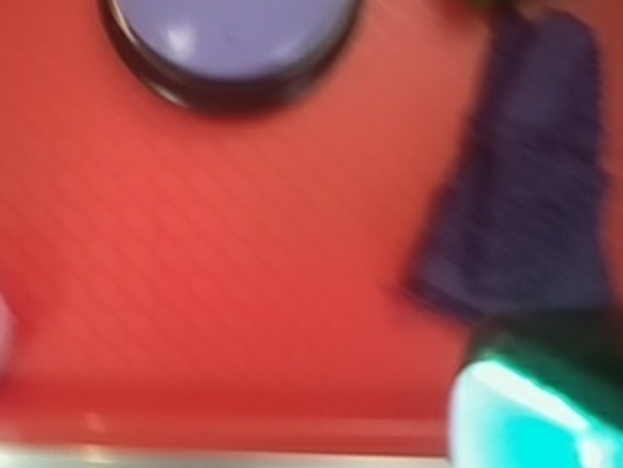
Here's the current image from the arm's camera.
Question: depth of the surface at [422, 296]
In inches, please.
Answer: About 8.6 inches from the camera.

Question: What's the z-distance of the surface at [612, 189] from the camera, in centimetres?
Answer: The surface at [612, 189] sits about 23.0 centimetres away.

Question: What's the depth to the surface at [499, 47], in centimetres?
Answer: I'd say 21.9 centimetres.

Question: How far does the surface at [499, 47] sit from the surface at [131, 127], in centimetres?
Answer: About 12.7 centimetres apart.

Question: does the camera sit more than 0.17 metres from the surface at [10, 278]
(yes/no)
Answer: Yes.

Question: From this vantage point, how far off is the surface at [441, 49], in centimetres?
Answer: 22.0 centimetres from the camera.

